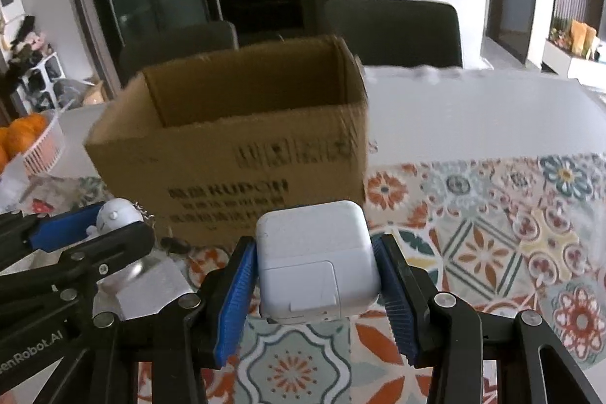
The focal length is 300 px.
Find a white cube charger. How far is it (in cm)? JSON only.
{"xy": [315, 253], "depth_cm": 10.6}
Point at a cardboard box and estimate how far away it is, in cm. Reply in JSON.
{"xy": [216, 140], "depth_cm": 19.9}
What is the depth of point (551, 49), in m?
1.79
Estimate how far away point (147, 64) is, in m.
0.65
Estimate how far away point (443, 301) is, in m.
0.07
